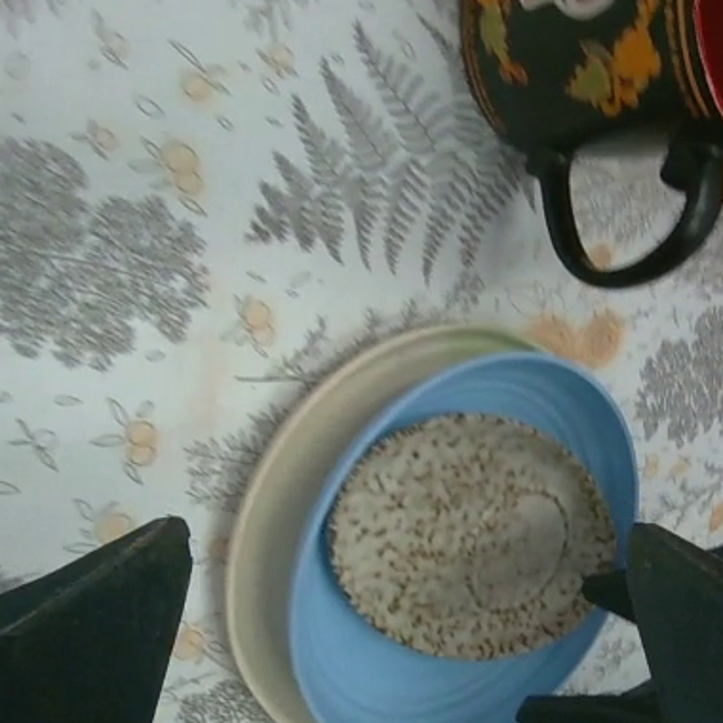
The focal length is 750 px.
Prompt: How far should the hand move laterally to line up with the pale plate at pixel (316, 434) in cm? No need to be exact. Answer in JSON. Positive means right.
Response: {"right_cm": -4}

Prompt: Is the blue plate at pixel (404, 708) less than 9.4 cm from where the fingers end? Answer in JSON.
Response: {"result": false}

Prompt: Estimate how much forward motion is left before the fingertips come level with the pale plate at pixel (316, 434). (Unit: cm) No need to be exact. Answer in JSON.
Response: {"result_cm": 11}

